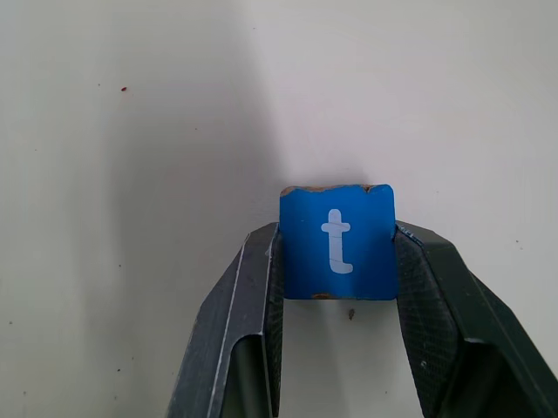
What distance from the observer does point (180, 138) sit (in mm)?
119

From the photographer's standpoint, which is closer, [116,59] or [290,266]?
[290,266]

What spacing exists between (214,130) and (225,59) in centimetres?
2.8

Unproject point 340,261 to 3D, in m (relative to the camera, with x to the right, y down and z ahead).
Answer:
(0.018, 0.014, 0.093)

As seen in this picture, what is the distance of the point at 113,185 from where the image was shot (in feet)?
0.371

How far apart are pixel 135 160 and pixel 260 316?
0.255 ft

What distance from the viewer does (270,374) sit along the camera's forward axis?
0.066 metres

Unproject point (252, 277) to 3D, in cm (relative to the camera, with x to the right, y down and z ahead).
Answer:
(-0.5, 1.4, 7.0)

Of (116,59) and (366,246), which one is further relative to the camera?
(116,59)

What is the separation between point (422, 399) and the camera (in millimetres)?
74

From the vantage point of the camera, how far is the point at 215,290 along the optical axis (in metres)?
0.070

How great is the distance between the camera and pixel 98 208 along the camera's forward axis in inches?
4.36

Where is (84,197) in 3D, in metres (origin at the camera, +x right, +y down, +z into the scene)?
(-0.062, -0.004, 0.112)

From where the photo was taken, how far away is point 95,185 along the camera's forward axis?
0.113 meters

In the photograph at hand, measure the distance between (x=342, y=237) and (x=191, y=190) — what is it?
52 mm

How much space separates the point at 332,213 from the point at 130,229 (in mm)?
63

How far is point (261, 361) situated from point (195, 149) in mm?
77

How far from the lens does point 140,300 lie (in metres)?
0.102

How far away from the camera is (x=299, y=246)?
9.5cm
